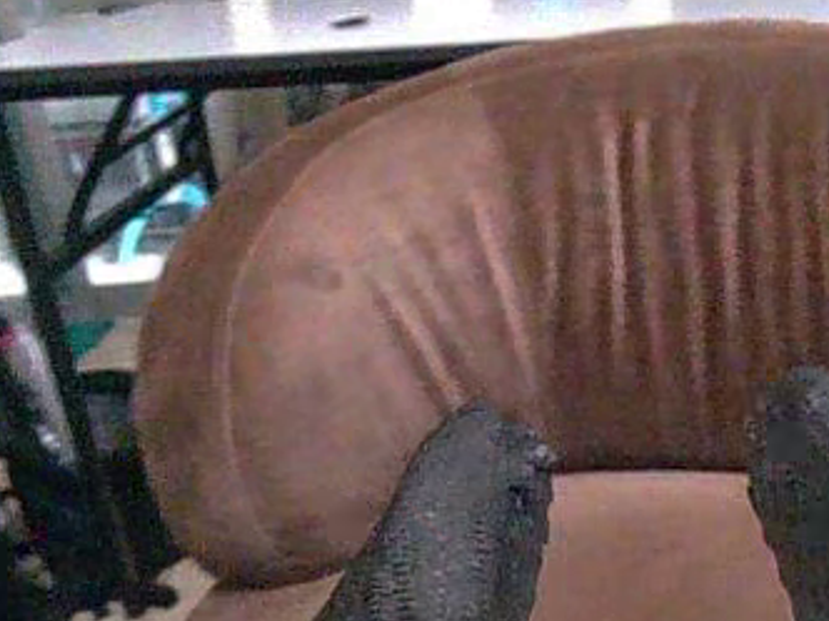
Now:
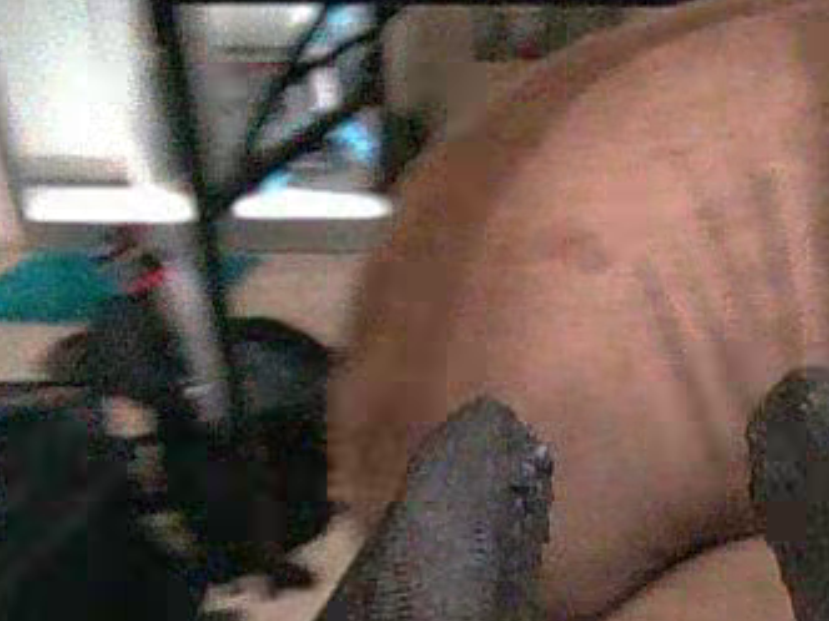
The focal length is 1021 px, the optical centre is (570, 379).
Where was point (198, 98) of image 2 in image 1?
[32, 180]
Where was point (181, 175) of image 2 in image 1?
[17, 252]
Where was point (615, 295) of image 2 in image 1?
[350, 305]
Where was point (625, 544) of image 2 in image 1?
[376, 499]
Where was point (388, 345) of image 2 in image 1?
[166, 360]
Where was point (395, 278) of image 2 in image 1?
[169, 309]
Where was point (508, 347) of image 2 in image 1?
[259, 353]
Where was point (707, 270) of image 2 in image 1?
[423, 284]
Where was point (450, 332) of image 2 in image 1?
[213, 346]
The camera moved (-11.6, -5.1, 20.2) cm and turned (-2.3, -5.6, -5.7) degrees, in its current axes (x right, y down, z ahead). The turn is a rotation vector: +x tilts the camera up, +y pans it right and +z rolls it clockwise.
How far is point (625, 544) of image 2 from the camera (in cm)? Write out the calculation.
In image 1: (376, 499)
Lens distortion: small
Corrected for the turn = (376, 499) rotated by (2.3, 5.6, 5.7) degrees = (469, 442)
Shift in x = 469 − 625 = -156 px
Pixels from centre = 469 − 570 = -101 px
Depth = (focal length × move right − pixels from centre × move ahead) ÷ shift = (1021 × (-11.6) − (-101) × 20.2) ÷ (-156) = (-11843.6 − (-2040.2)) ÷ (-156) = -9803.4 ÷ (-156) = 62.8 cm
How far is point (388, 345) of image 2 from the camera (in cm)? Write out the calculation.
In image 1: (166, 360)
Lens distortion: small
Corrected for the turn = (166, 360) rotated by (2.3, 5.6, 5.7) degrees = (282, 286)
Shift in x = 282 − 388 = -106 px
Pixels from centre = 282 − 570 = -288 px
Depth = (focal length × move right − pixels from centre × move ahead) ÷ shift = (1021 × (-11.6) − (-288) × 20.2) ÷ (-106) = (-11843.6 − (-5817.6)) ÷ (-106) = -6026 ÷ (-106) = 56.8 cm
